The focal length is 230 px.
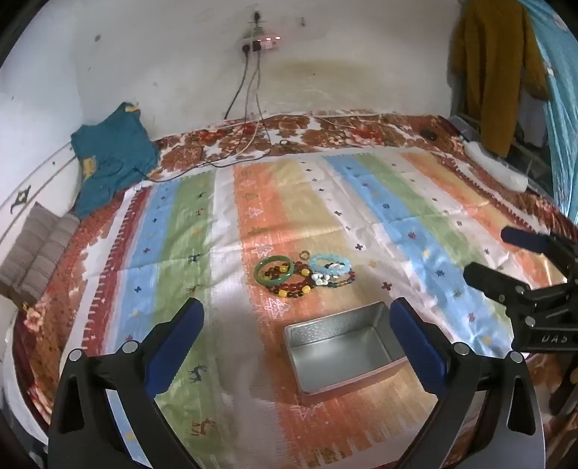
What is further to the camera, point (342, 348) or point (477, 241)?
point (477, 241)

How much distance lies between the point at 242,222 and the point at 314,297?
0.249 metres

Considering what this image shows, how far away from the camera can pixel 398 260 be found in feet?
1.335

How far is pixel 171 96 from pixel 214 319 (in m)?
1.030

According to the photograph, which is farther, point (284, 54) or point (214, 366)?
point (284, 54)

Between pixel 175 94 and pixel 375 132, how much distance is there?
37.51 inches

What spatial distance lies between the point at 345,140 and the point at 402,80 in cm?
58.1

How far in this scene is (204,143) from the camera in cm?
87.4

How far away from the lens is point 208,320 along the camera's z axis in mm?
321

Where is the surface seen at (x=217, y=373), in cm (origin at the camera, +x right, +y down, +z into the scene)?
(-9.6, 18.4, 25.4)

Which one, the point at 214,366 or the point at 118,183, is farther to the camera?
the point at 118,183

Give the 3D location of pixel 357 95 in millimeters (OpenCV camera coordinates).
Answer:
(341, -713, 973)

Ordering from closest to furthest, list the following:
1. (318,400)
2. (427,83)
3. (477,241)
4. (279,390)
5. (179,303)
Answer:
(318,400)
(279,390)
(179,303)
(477,241)
(427,83)

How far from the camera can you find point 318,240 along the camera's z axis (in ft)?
1.521

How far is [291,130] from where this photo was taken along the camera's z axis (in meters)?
0.921

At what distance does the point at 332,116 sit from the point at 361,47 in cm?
42.6

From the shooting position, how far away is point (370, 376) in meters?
0.206

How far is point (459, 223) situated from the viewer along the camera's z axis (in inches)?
19.38

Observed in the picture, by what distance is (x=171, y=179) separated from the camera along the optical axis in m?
0.703

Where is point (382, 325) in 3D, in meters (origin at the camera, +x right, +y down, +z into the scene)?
(0.130, 0.128, 0.284)

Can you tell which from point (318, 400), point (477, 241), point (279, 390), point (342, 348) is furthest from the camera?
point (477, 241)

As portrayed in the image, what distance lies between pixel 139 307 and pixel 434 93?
1627 mm

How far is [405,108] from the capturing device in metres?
1.031
